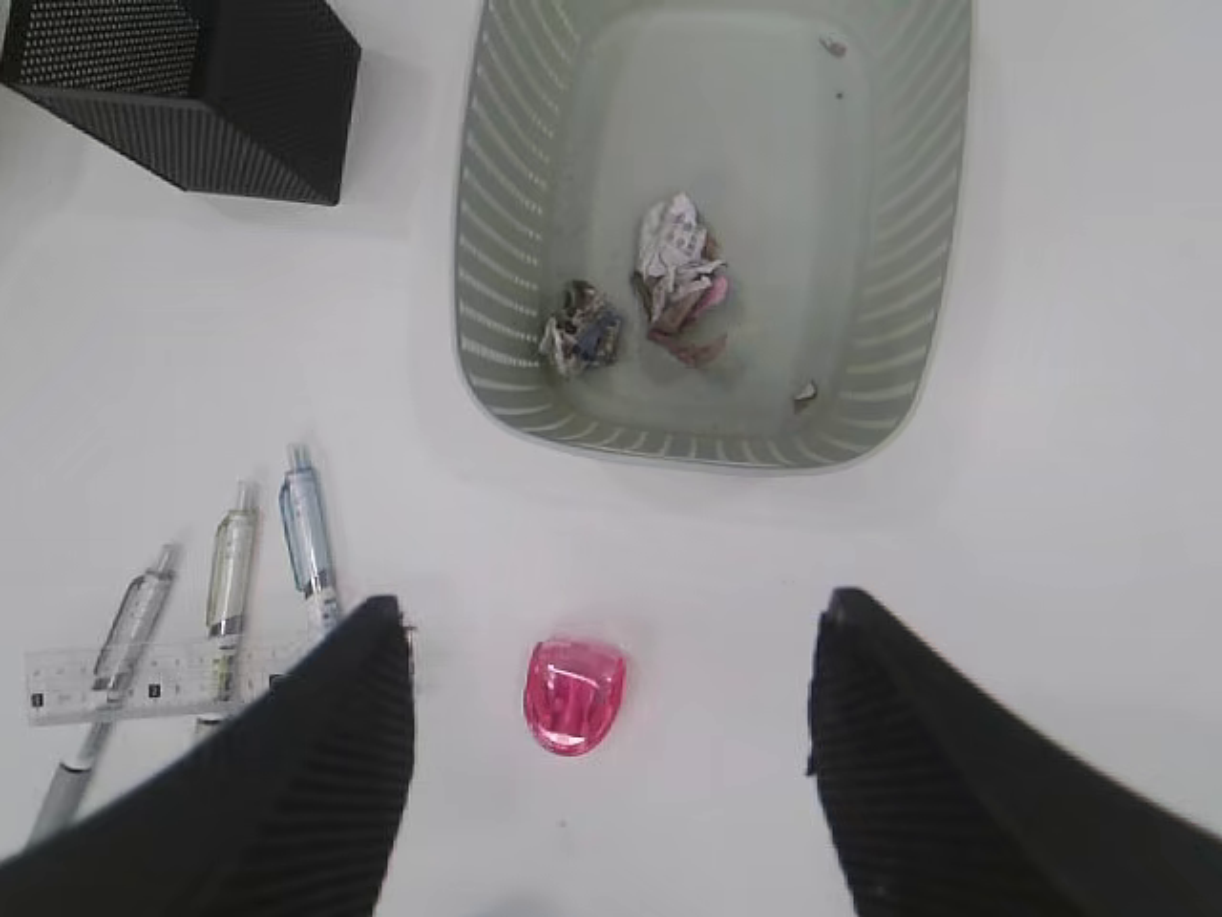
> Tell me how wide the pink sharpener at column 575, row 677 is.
Roughly 3.7 cm.
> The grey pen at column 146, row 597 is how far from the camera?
It's about 38.7 cm away.
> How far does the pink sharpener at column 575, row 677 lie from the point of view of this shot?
That's 35.9 cm.
